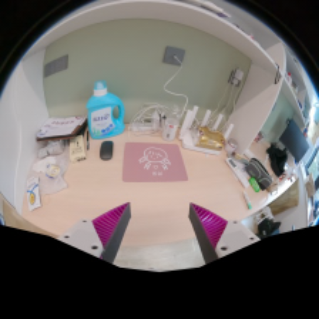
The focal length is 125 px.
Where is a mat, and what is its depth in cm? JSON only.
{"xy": [154, 161], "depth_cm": 52.8}
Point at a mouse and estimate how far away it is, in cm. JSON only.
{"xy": [106, 150], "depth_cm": 48.7}
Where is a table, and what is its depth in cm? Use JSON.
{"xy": [86, 200], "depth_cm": 36.1}
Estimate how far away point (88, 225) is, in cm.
8.5
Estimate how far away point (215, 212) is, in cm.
41.6
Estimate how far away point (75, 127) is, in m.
0.476
